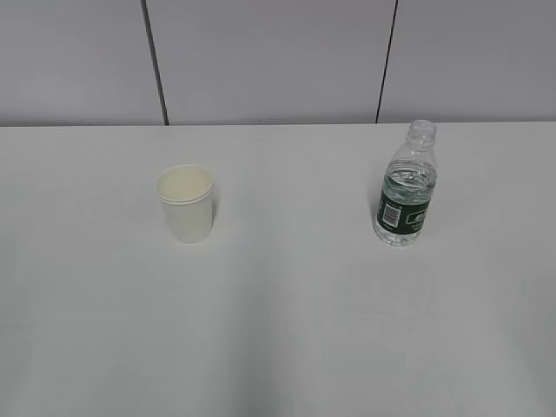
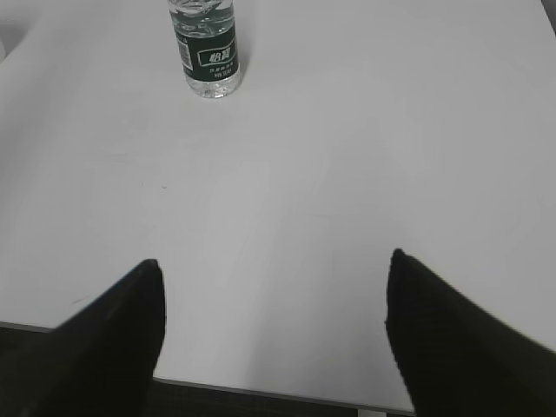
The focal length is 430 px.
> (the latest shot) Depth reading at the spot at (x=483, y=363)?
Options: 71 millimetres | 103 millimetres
71 millimetres
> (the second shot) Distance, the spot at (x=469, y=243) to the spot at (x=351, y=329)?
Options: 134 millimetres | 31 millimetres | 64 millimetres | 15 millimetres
134 millimetres
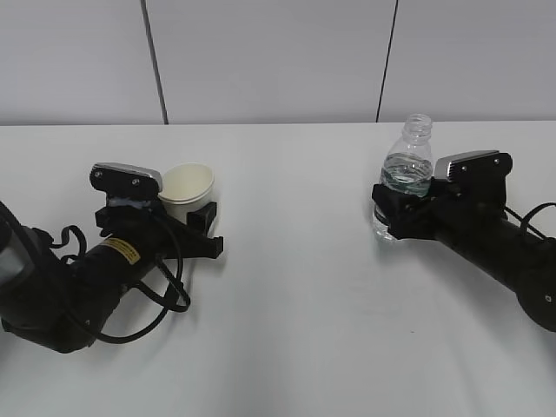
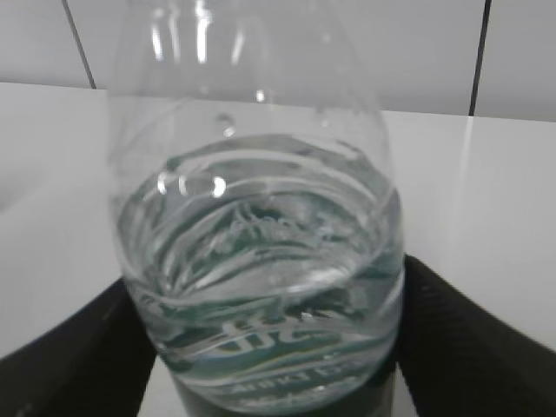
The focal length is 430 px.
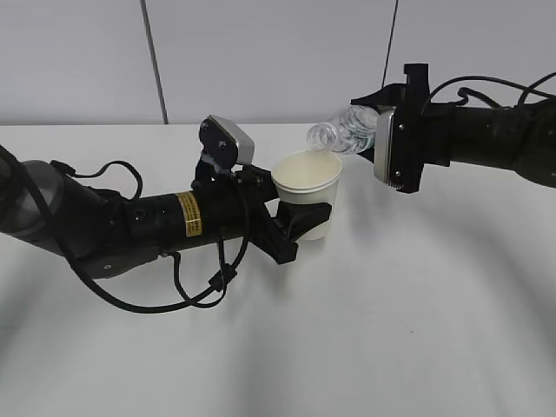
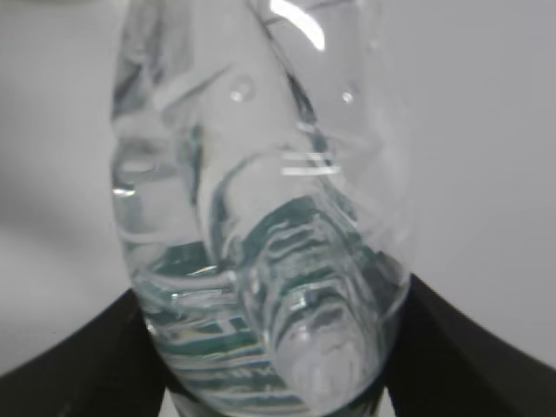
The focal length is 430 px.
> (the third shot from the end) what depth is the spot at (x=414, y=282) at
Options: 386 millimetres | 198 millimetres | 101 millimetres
101 millimetres
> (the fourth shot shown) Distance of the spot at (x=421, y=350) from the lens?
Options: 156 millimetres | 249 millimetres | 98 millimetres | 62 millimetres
98 millimetres
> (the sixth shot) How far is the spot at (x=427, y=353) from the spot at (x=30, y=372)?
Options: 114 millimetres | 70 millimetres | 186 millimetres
70 millimetres
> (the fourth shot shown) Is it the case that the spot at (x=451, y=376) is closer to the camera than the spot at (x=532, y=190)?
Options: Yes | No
Yes
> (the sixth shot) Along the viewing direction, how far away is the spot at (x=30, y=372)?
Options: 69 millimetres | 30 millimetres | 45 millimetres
69 millimetres
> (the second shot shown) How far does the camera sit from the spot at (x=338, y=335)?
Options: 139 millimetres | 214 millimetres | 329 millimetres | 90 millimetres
329 millimetres
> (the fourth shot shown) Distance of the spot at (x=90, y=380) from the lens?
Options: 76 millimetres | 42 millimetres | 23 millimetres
76 millimetres
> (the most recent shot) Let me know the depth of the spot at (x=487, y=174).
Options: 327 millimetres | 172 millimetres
327 millimetres
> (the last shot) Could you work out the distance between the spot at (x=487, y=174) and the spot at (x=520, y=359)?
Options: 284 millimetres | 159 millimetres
284 millimetres
